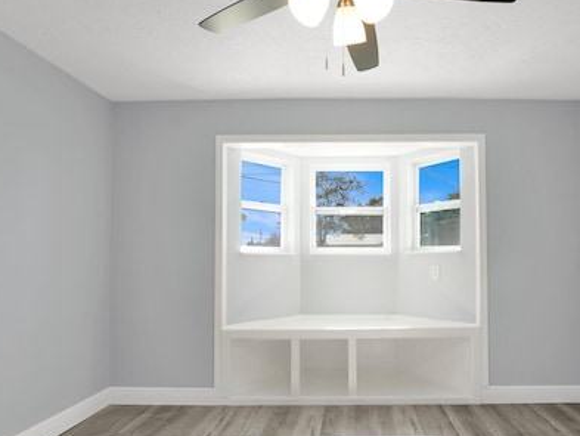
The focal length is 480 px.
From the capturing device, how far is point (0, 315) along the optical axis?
2923mm

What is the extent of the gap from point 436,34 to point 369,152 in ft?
5.83

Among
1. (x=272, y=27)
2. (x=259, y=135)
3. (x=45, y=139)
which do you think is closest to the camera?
(x=272, y=27)

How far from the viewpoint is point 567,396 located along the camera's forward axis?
3.48 m

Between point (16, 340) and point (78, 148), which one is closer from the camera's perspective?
point (16, 340)

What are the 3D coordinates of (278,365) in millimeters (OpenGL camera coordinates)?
(-94, -1348, -4394)

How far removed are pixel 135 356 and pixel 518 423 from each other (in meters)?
2.96

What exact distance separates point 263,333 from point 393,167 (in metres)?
2.05

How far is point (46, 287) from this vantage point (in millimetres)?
3331

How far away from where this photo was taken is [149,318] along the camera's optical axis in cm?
402

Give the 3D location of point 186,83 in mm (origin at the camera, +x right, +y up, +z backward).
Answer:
(-723, 965, -3729)

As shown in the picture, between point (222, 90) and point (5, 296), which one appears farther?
point (222, 90)

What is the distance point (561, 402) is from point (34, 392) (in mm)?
3708

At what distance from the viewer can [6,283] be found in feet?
9.78

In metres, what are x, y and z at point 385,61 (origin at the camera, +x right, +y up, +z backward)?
(0.63, 1.01, -3.15)

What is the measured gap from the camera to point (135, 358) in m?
4.01

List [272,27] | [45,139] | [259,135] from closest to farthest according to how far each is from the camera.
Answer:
[272,27], [45,139], [259,135]

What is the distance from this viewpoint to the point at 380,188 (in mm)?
4753

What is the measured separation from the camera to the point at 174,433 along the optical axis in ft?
10.7

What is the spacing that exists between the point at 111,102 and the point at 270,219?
161cm

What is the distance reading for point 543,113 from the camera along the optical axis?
147 inches

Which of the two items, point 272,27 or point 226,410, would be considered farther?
point 226,410

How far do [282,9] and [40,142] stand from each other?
1793mm
